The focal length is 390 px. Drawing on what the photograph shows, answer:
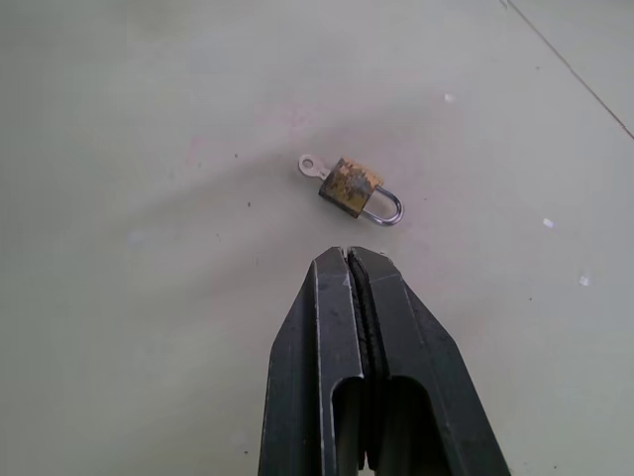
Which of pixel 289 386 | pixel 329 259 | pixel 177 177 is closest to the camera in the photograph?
pixel 289 386

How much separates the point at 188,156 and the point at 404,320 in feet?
0.54

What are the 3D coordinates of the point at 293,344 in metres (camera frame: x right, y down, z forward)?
(-0.003, 0.018, 0.065)

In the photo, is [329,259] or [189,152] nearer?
[329,259]

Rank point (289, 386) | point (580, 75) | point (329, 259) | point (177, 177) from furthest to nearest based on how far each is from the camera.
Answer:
point (580, 75), point (177, 177), point (329, 259), point (289, 386)

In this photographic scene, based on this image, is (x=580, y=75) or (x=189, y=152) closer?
(x=189, y=152)

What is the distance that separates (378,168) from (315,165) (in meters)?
0.04

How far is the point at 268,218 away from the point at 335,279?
4.73 inches

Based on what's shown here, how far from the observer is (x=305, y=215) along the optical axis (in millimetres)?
195

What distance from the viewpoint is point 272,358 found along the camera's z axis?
64 mm

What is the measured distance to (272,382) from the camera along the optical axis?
6.0 cm

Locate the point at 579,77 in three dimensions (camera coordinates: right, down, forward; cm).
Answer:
(19.4, -11.6, 28.0)

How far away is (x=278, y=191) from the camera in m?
0.20

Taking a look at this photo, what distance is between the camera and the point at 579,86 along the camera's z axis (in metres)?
0.28

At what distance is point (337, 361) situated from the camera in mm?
60

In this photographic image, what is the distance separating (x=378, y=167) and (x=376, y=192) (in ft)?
0.06

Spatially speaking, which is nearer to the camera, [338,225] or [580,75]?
[338,225]

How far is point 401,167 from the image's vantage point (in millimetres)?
216

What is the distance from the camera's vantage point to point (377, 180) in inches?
7.79

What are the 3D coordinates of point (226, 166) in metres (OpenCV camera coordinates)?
(-0.044, -0.037, 0.200)

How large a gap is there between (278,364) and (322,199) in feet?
0.47

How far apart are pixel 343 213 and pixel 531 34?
0.746ft

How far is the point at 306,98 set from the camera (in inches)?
8.90
